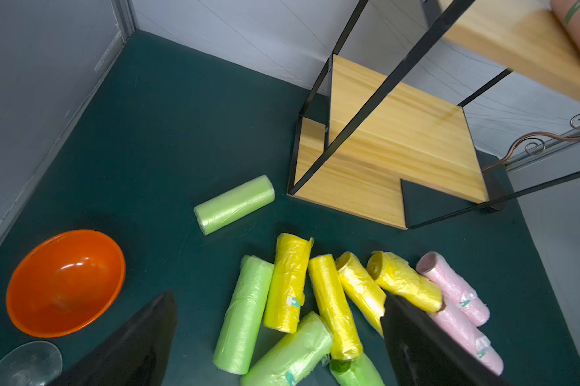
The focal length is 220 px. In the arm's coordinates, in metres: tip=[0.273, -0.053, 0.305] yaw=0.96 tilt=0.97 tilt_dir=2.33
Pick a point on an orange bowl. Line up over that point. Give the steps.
Orange bowl: at (65, 284)
Where the gripper would land: (229, 304)
Error right in the image ≈ -0.212 m
Error up in the image ≈ 0.022 m
Image right, in the arm's axes = (cos(yaw), sin(yaw)) = (cos(0.96), sin(0.96)) = (0.574, 0.819)
Image up, in the arm's axes = (-sin(yaw), cos(yaw)) = (-0.819, 0.574)
Move = error right × image right + error up × image up = -0.212 × (0.574, 0.819) + 0.022 × (-0.819, 0.574) = (-0.140, -0.161) m
Goal = tip + move = (0.273, -0.053) + (-0.140, -0.161) = (0.133, -0.214) m
Length of the move = √((-0.140)² + (-0.161)²) = 0.213 m
Lined up to begin with (within 0.02 m)? 0.213 ≥ 0.02, so no
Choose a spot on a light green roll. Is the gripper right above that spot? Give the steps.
Light green roll: at (243, 316)
Where the gripper would land: (229, 304)
Error right in the image ≈ 0.019 m
Error up in the image ≈ -0.015 m
Image right, in the arm's axes = (cos(yaw), sin(yaw)) = (cos(0.96), sin(0.96)) = (0.574, 0.819)
Image up, in the arm's axes = (-sin(yaw), cos(yaw)) = (-0.819, 0.574)
Move = error right × image right + error up × image up = 0.019 × (0.574, 0.819) + (-0.015) × (-0.819, 0.574) = (0.023, 0.007) m
Goal = tip + move = (0.273, -0.053) + (0.023, 0.007) = (0.296, -0.046) m
Length of the move = √(0.023² + 0.007²) = 0.024 m
Lined up (within 0.02 m)? 0.024 ≥ 0.02, so no
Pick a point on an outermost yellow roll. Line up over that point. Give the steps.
Outermost yellow roll: at (335, 312)
Where the gripper would land: (229, 304)
Error right in the image ≈ 0.158 m
Error up in the image ≈ -0.011 m
Image right, in the arm's axes = (cos(yaw), sin(yaw)) = (cos(0.96), sin(0.96)) = (0.574, 0.819)
Image up, in the arm's axes = (-sin(yaw), cos(yaw)) = (-0.819, 0.574)
Move = error right × image right + error up × image up = 0.158 × (0.574, 0.819) + (-0.011) × (-0.819, 0.574) = (0.100, 0.123) m
Goal = tip + move = (0.273, -0.053) + (0.100, 0.123) = (0.373, 0.070) m
Length of the move = √(0.100² + 0.123²) = 0.159 m
Lined up to begin with (within 0.02 m)? 0.159 ≥ 0.02, so no
